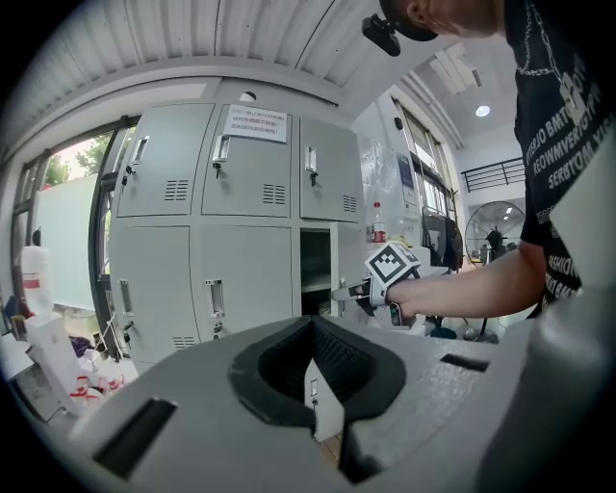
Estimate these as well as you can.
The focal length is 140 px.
Question: Distance, the spot at pixel <325, 153> to the spot at pixel <435, 288>, in cm?
Answer: 55.2

Question: At what distance from the camera does the spot at pixel <434, 232> appear, in cm?
Answer: 152.6

Question: What's the range from the camera to the spot at pixel <325, 153>, in cm?
Answer: 50.8

Question: Find the depth of the spot at pixel <239, 226>. Report lengths in cm.
Answer: 38.8

Question: Quick one: depth of the spot at pixel <203, 305>, in cm?
Answer: 33.6

Question: Guess how far the spot at pixel <201, 336> is from the lens. Report lengths in cm.
Answer: 32.5

Question: In terms of distance from the camera, does the spot at pixel <299, 264> exceed the spot at pixel <435, 288>? Write 1 for yes and 0 for no.
Answer: 1

Question: How far from the spot at pixel <239, 226> is the spot at pixel <434, 232>, in cm?
Answer: 213.8

